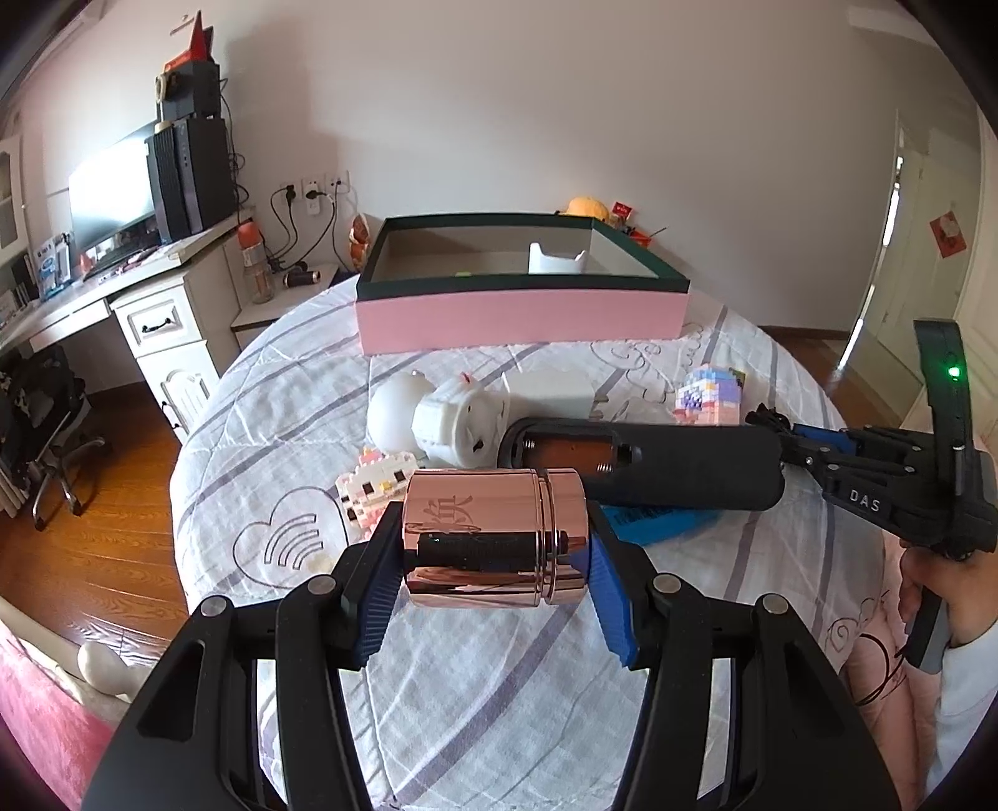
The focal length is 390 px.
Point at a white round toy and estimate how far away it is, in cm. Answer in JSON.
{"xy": [456, 418], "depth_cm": 17.1}
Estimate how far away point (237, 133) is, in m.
0.84
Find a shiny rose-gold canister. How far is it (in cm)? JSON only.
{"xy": [474, 506], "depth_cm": 10.2}
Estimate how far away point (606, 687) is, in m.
0.11
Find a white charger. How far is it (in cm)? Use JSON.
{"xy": [549, 390], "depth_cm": 20.2}
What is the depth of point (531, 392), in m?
0.20
